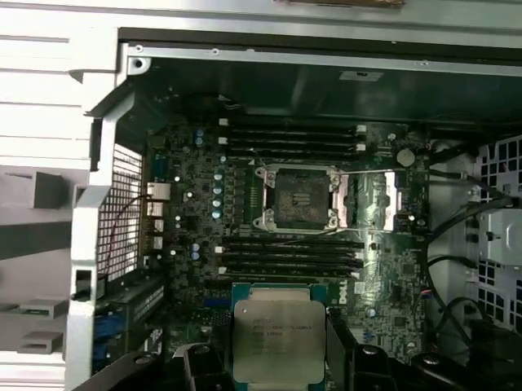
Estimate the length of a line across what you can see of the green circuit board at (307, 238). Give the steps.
Actual span: about 28.3 cm
Edge pixels: (163, 235), (421, 242)
Span in the image = sqrt((421 - 163)^2 + (242 - 235)^2) = 258 px
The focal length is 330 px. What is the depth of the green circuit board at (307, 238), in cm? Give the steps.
Depth = focal length * actual span / span in the image = 330 * 28.3 / 258 = 36.2 cm
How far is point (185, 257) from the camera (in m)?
0.35
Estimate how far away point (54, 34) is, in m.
0.38
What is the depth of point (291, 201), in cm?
35.5
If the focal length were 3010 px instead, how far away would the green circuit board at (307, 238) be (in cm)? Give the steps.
Depth = focal length * actual span / span in the image = 3010 * 28.3 / 258 = 330.2 cm
